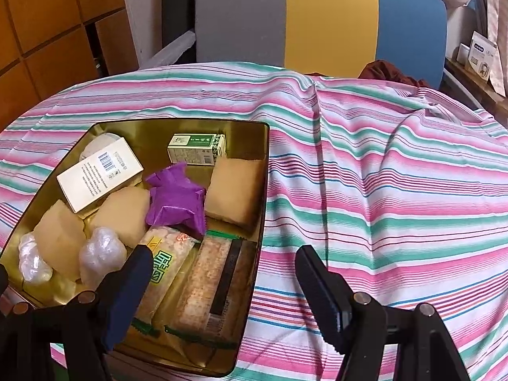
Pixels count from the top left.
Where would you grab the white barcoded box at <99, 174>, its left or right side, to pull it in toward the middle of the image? right
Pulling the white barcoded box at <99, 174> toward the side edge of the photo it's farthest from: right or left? right
